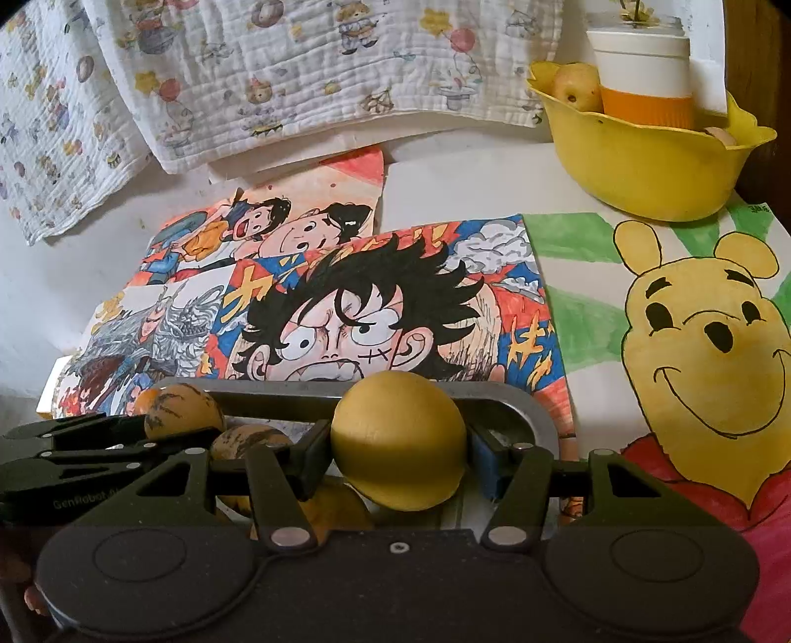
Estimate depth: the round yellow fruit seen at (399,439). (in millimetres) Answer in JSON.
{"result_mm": 121}
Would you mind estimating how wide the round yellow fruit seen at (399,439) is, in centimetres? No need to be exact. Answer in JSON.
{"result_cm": 5}
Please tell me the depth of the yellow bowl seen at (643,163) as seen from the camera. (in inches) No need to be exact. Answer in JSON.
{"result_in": 7}
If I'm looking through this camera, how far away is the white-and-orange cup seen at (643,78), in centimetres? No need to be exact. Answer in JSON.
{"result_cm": 16}
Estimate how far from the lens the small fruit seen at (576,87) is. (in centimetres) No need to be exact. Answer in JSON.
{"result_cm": 23}
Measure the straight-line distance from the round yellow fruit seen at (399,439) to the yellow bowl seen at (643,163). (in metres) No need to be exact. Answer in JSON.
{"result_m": 0.23}
